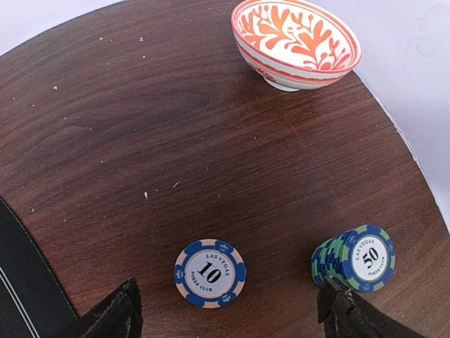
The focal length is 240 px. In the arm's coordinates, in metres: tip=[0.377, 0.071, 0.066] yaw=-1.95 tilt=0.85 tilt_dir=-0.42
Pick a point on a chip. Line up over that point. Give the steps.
Chip: at (209, 267)
Where the gripper would land: (229, 289)
Gap right in the picture: about -0.011 m
Gap up in the picture: about 0.013 m
Picture right, in the arm's axes = (cos(yaw), sin(yaw)) = (cos(-1.95), sin(-1.95)) = (-0.370, -0.929)
Picture up, in the arm's axes = (-sin(yaw), cos(yaw)) = (0.929, -0.370)
Move = gap right * picture right + gap up * picture up = -0.011 * (-0.370, -0.929) + 0.013 * (0.929, -0.370) = (0.016, 0.005) m
Goal = tip + move = (0.377, 0.071) + (0.016, 0.005) = (0.393, 0.076) m
Distance to move = sqrt(0.016^2 + 0.005^2) = 0.017 m
Lined up before moving (within 0.02 m)? 0.017 < 0.02, so yes
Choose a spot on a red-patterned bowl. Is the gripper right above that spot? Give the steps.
Red-patterned bowl: at (292, 41)
Where the gripper would land: (229, 289)
Gap right in the picture: about 0.069 m
Gap up in the picture: about 0.219 m
Picture right, in the arm's axes = (cos(yaw), sin(yaw)) = (cos(-1.95), sin(-1.95)) = (-0.370, -0.929)
Picture up, in the arm's axes = (-sin(yaw), cos(yaw)) = (0.929, -0.370)
Move = gap right * picture right + gap up * picture up = 0.069 * (-0.370, -0.929) + 0.219 * (0.929, -0.370) = (0.178, -0.145) m
Goal = tip + move = (0.377, 0.071) + (0.178, -0.145) = (0.555, -0.074) m
Distance to move = sqrt(0.178^2 + (-0.145)^2) = 0.230 m
Lined up (within 0.02 m)? 0.230 >= 0.02, so no
